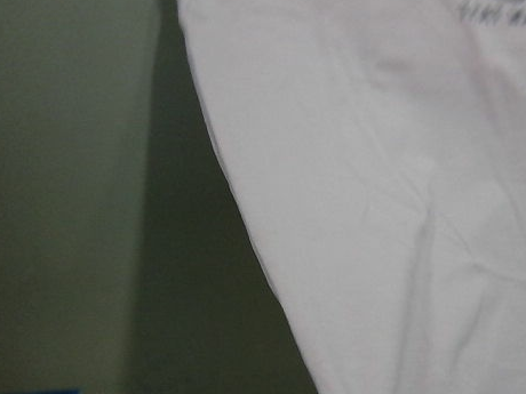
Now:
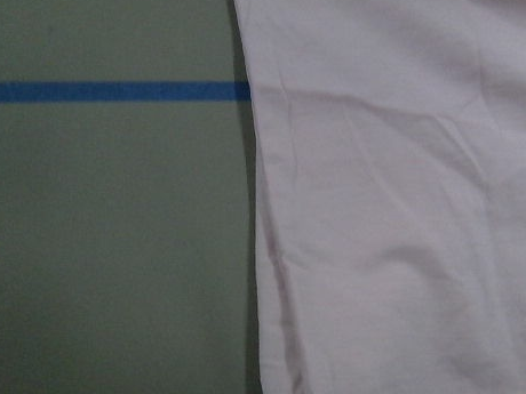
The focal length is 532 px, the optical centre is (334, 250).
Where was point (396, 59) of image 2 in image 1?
out of view
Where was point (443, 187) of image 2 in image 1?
out of view
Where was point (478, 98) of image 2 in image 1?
out of view
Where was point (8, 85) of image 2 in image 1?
out of view
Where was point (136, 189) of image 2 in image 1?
out of view
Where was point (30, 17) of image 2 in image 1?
out of view
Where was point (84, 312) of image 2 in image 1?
out of view
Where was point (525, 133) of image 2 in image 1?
out of view
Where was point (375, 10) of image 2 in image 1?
out of view
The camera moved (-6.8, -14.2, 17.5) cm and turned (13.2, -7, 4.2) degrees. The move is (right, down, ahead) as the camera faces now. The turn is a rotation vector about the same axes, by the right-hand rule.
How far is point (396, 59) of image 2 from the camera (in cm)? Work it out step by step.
In image 1: out of view, so can't triangulate
Estimated depth ≈ 25.4 cm
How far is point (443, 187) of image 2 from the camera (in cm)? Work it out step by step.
In image 1: out of view, so can't triangulate
Estimated depth ≈ 24.1 cm
